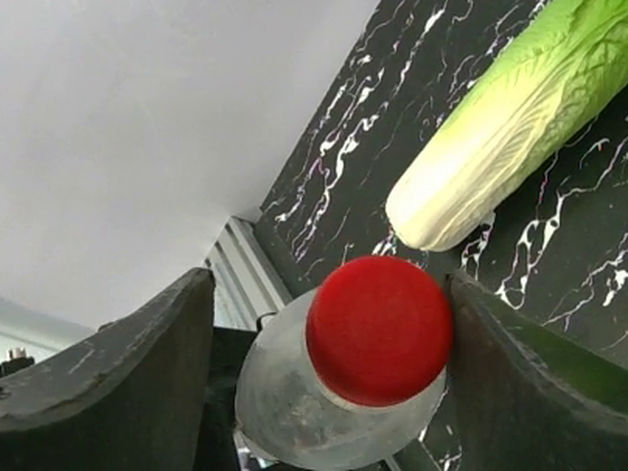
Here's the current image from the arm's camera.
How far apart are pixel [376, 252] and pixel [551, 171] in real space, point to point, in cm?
Estimated: 19.0 centimeters.
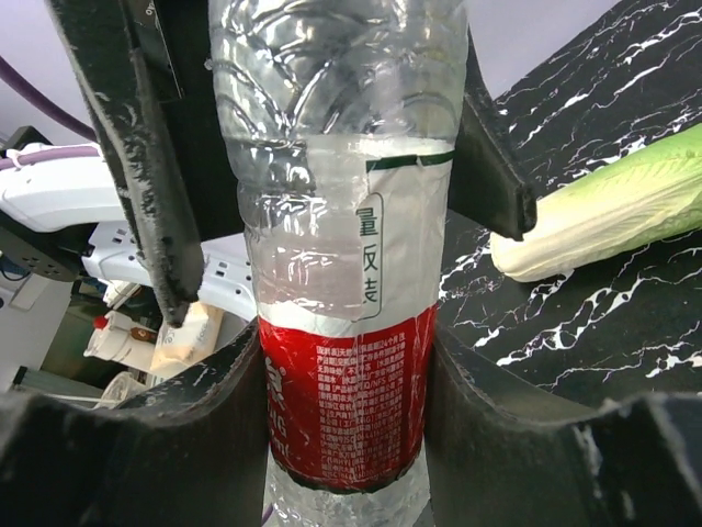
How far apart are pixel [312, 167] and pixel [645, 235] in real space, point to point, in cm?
Estimated: 36.5 centimeters.
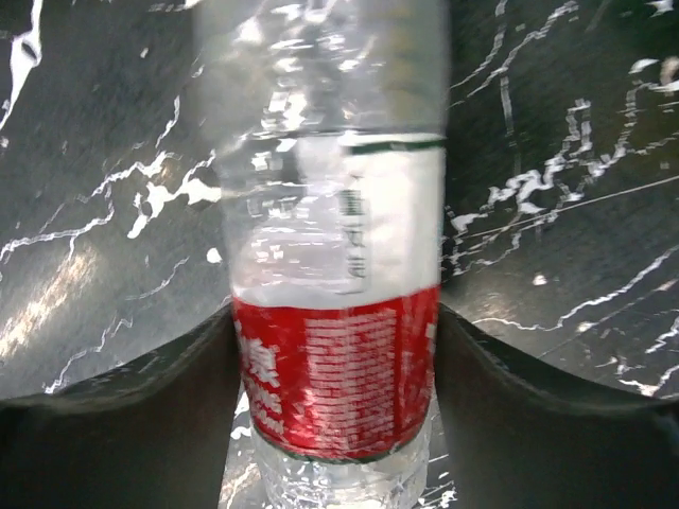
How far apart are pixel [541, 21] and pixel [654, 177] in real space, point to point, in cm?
Estimated: 6.4 centimeters.
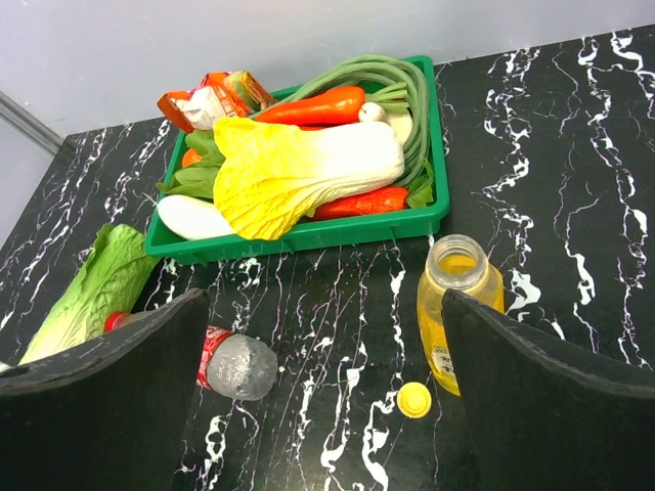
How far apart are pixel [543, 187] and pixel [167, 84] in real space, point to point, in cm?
Estimated: 61.1 centimeters.
